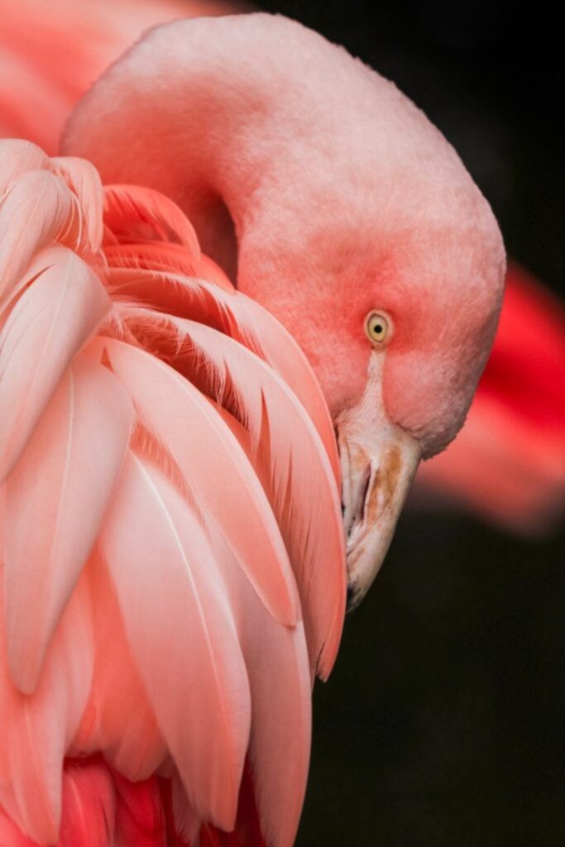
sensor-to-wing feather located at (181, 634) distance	0.467 m
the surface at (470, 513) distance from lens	0.639 m
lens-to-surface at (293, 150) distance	0.573 m
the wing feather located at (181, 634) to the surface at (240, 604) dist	0.022 m
